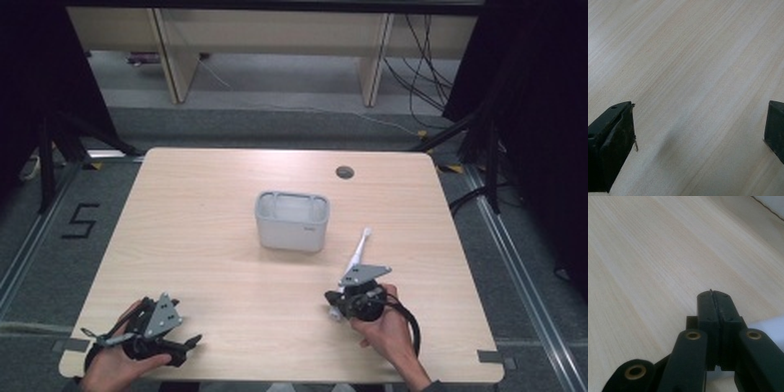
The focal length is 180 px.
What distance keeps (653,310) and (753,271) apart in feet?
0.28

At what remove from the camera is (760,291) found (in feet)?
0.45

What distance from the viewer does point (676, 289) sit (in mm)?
144

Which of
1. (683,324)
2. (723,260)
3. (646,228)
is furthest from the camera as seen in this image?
(646,228)

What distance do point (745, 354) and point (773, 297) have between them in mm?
88

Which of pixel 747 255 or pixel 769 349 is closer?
pixel 769 349

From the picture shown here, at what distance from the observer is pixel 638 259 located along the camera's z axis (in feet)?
0.53

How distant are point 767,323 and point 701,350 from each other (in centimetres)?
6.2

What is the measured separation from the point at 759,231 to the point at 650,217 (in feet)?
0.35

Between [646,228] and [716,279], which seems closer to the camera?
[716,279]

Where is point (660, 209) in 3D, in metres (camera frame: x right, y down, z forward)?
(-0.026, -0.087, 0.188)

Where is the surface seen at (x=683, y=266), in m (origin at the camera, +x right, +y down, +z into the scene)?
(-0.002, -0.023, 0.153)

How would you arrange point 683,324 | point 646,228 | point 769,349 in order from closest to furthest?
point 769,349 < point 683,324 < point 646,228

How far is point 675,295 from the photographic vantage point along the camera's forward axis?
0.14 metres

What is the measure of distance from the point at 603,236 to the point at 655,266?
0.07 m

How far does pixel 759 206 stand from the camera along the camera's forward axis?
0.18m

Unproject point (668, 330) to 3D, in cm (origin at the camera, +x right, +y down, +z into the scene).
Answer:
(-1.2, 2.6, 12.9)

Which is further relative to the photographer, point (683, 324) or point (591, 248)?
point (591, 248)

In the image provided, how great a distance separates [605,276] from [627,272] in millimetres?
18

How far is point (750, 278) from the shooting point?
14.3 cm

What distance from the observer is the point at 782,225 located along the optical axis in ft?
0.55

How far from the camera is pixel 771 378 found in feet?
0.16

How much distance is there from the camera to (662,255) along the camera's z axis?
0.16 metres
